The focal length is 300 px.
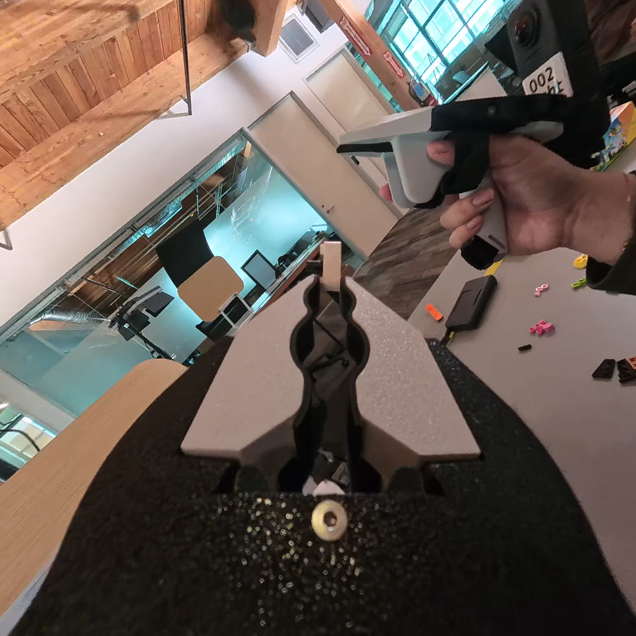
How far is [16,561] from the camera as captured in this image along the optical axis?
29.4 cm

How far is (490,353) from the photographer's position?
0.465 meters

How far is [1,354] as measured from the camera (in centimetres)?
314.8

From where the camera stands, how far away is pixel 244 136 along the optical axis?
3.973 m

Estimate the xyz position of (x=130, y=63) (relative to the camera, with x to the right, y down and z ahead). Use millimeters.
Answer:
(-1970, -2684, 3184)

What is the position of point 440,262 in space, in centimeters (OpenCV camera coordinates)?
(103.3, -46.9, 250.0)

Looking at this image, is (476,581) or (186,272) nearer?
(476,581)

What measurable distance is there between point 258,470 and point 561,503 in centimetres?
5.7

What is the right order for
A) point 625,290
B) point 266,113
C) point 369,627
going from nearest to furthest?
point 369,627, point 625,290, point 266,113

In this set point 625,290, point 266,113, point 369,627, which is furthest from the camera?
point 266,113

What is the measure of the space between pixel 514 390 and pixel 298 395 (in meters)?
0.416

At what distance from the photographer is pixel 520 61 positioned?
22.6 cm

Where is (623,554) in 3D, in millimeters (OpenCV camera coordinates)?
(232, 179, 228)

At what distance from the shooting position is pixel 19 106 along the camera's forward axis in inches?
104.77

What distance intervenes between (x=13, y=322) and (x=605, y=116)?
437.9cm

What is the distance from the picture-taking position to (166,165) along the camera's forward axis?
3.584 m

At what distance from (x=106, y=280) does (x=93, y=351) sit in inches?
35.63

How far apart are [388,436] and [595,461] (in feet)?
1.112

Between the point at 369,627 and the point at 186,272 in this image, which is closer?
the point at 369,627

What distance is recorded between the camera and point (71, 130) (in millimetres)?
3191

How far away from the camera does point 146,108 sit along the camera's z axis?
3.436 m

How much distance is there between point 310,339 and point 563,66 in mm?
263
